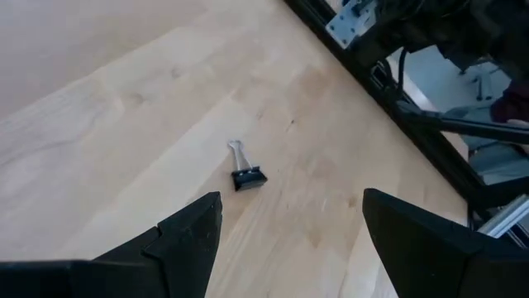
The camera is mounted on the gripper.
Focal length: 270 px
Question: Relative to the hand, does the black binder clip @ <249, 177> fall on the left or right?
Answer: left

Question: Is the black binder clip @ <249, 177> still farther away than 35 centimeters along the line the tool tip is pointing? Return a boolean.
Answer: False

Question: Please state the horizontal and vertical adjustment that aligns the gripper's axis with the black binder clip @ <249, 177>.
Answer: 2.8 centimeters left; 6.2 centimeters down

